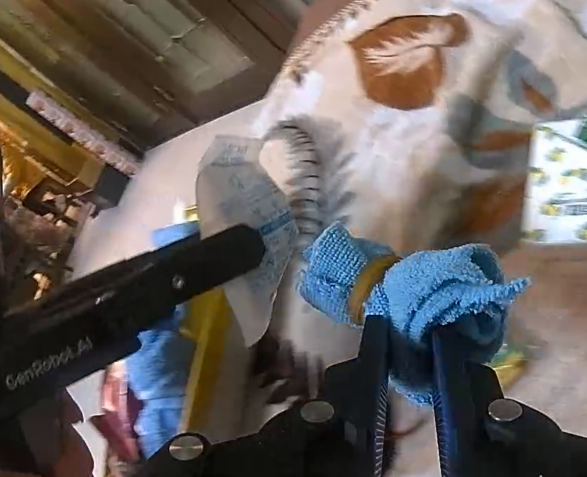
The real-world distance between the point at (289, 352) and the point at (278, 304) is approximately 4 centimeters.
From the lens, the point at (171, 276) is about 15 centimeters away.
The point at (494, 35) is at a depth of 26 centimeters.
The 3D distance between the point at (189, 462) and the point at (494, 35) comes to 31 centimeters.
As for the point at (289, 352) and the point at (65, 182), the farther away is the point at (65, 182).
